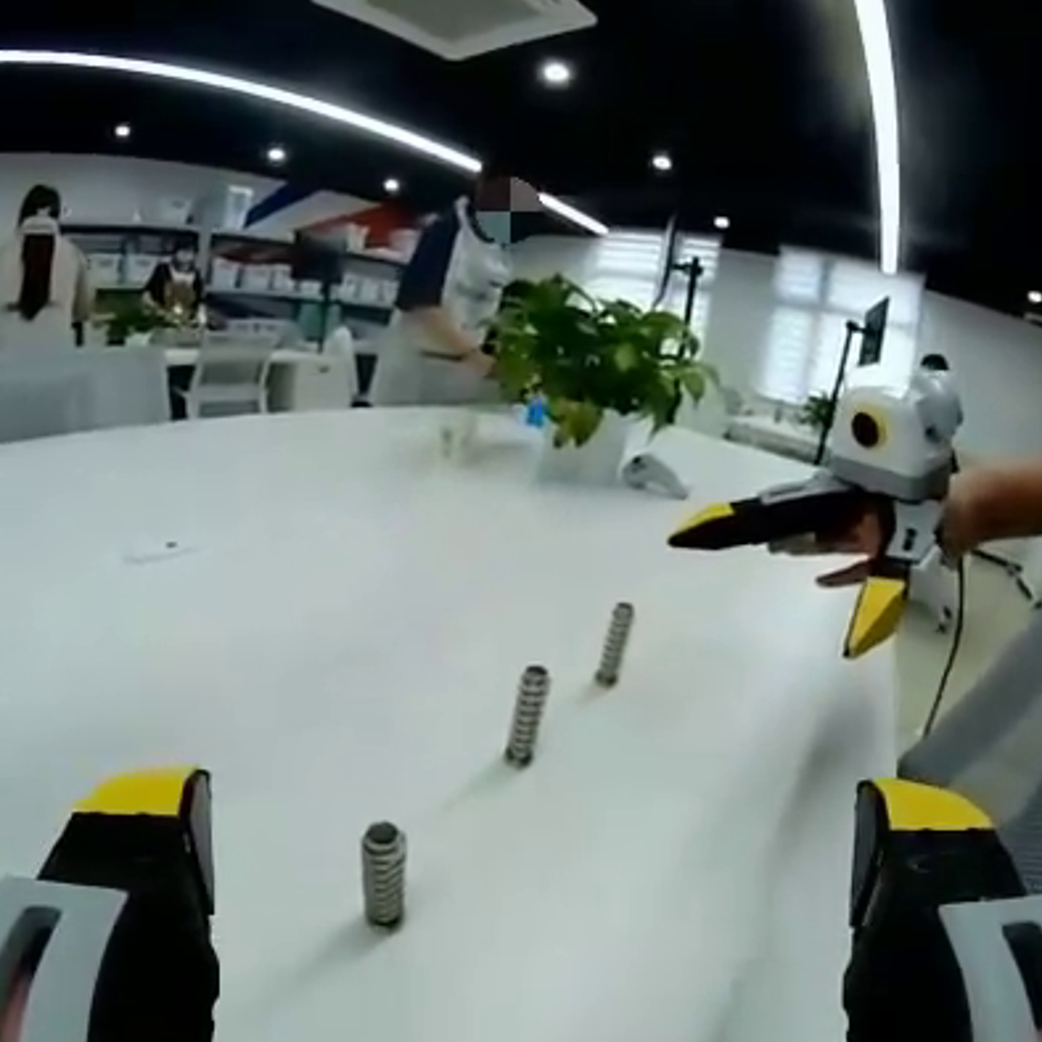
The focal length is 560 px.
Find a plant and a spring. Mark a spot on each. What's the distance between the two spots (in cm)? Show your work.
Plant: at (577, 350), depth ~ 83.6 cm
Spring: at (532, 688), depth ~ 26.3 cm
Difference across the image ~ 35.0 cm
Depth difference = 83.6 - 26.3 = 57.3 cm
Distance = sqrt(difference across the image**2 + depth difference**2) = sqrt(35.0**2 + 57.3**2) = 67.1 cm
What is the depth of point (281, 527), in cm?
52.8
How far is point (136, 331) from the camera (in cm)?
251.5
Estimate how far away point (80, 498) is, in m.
0.487
